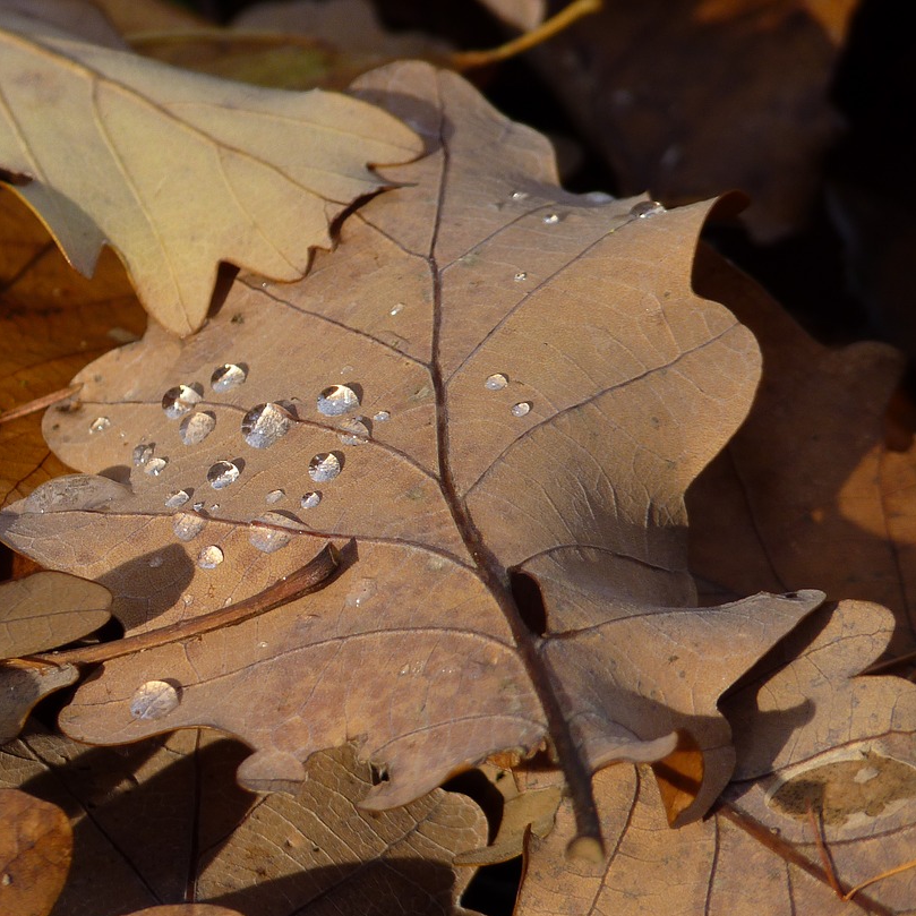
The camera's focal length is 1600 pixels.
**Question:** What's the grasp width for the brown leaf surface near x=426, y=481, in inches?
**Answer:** 3.1

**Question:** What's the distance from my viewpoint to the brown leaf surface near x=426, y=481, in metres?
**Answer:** 0.159

